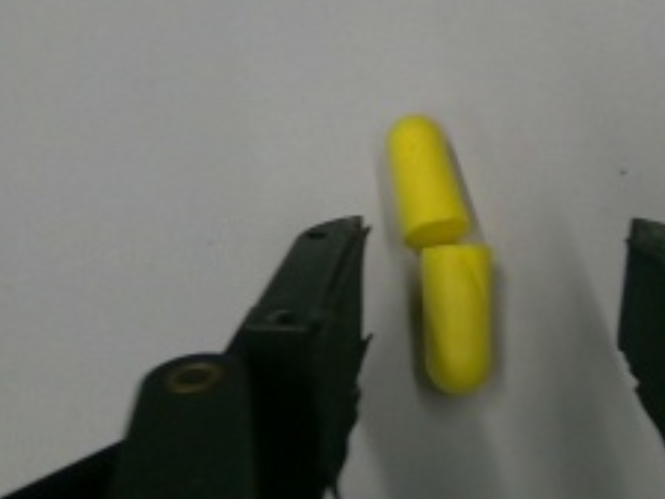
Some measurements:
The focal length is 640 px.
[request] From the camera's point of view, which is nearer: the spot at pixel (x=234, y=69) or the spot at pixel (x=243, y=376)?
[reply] spot at pixel (x=243, y=376)
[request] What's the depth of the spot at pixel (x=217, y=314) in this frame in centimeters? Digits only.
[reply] 12.2
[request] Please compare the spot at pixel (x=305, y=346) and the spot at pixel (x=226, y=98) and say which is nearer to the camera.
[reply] spot at pixel (x=305, y=346)
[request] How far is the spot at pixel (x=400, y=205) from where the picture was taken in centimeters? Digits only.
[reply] 11.4
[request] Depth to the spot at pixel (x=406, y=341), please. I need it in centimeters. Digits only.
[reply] 11.5
